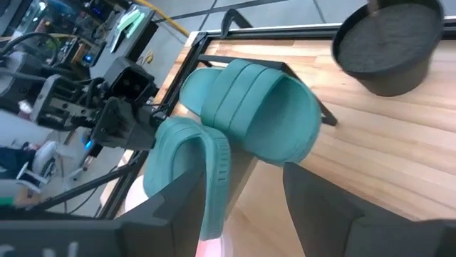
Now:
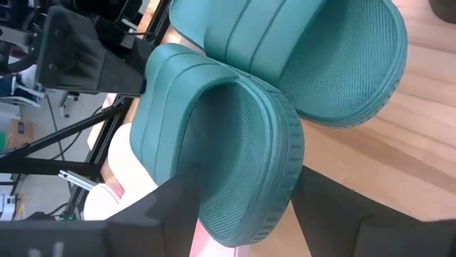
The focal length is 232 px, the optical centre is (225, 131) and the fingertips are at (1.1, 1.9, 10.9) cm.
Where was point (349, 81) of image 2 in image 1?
[288, 134]
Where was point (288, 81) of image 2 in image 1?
[253, 138]
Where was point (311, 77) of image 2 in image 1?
[267, 135]
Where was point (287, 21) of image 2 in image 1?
[249, 103]
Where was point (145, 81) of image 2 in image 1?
[155, 140]
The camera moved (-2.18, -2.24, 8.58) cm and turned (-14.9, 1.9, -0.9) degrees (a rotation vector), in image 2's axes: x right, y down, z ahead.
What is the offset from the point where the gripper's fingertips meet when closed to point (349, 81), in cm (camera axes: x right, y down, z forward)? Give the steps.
In image 1: (288, 134)
Lens distortion: small
With the camera's turn undone = (288, 134) rotated by (14.9, -1.9, 0.9) degrees = (282, 74)
Parallax in x = 282 − 349 = -67 px
Pixels from centre = 282 − 225 = 57 px
Depth = (focal length × move right − pixels from centre × move ahead) ÷ parallax = (232 × (-2.18) − 57 × 8.58) ÷ (-67) = (-505.76 − 489.06) ÷ (-67) = -994.82 ÷ (-67) = 14.8 cm
Right of the camera = (x − centre x) × depth ÷ focal length = (349 − 225) × 14.8 ÷ 232 = 7.9 cm
Down from the camera = (y − centre y) × depth ÷ focal length = (81 − 131) × 14.8 ÷ 232 = -3.2 cm
From the fingertips = (right, down, depth) − fingertips = (7.9, -3.2, 14.8) − (1.1, 1.9, 10.9) = (6.8, -5.1, 3.9) cm
Between the fingers? no
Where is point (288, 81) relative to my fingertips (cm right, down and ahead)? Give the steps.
In image 1: (253, 138)
Lens distortion: small
With the camera's turn undone = (253, 138) rotated by (14.9, -1.9, 0.9) degrees = (246, 77)
Parallax in x = 246 − 288 = -42 px
Pixels from centre = 246 − 225 = 21 px
Depth = (focal length × move right − pixels from centre × move ahead) ÷ parallax = (232 × (-2.18) − 21 × 8.58) ÷ (-42) = (-505.76 − 180.18) ÷ (-42) = -685.94 ÷ (-42) = 16.3 cm
Right of the camera = (x − centre x) × depth ÷ focal length = (288 − 225) × 16.3 ÷ 232 = 4.4 cm
Down from the camera = (y − centre y) × depth ÷ focal length = (81 − 131) × 16.3 ÷ 232 = -3.5 cm
From the fingertips = (right, down, depth) − fingertips = (4.4, -3.5, 16.3) − (1.1, 1.9, 10.9) = (3.3, -5.4, 5.4) cm
Between the fingers? no
